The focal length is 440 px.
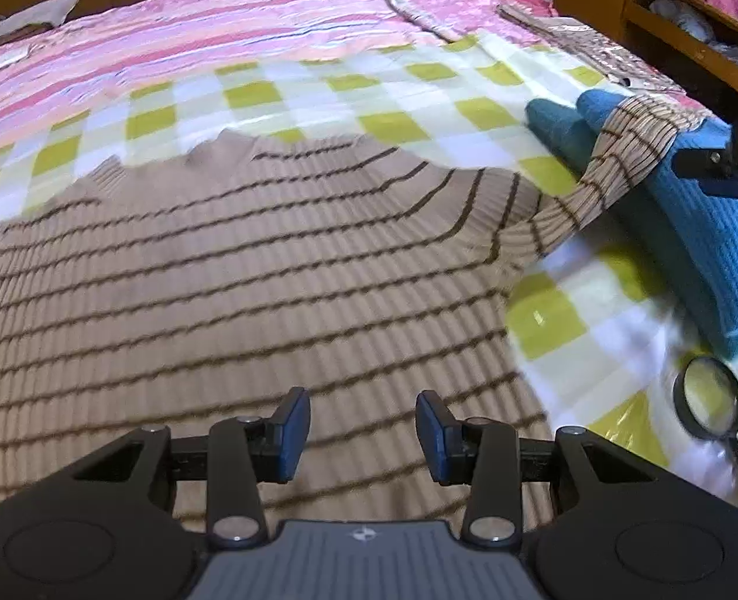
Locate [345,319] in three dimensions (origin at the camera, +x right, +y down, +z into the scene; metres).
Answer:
(-0.014, 0.012, 0.253)

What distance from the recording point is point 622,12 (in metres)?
1.057

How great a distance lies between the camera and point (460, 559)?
0.176 ft

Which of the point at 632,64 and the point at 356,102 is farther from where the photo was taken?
the point at 632,64

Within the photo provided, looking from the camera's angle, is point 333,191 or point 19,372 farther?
point 333,191

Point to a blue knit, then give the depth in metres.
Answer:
(723,254), 0.218 metres

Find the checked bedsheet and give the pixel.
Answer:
[301, 91]

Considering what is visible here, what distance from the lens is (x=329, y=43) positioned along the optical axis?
1.888ft

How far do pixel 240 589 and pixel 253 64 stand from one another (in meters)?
0.581

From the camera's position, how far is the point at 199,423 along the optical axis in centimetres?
20.7

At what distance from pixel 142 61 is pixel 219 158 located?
1.303 feet

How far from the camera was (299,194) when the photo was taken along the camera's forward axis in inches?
12.37

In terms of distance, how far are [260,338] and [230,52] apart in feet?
1.660

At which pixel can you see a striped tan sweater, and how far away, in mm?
[219, 266], 269 mm

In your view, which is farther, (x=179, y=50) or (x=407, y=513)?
(x=179, y=50)

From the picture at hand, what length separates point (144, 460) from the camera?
0.076m

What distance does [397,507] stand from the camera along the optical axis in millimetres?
190

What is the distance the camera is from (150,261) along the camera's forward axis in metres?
0.267

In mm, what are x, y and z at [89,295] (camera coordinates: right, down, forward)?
(-183, -3, 245)

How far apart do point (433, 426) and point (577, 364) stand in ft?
0.604
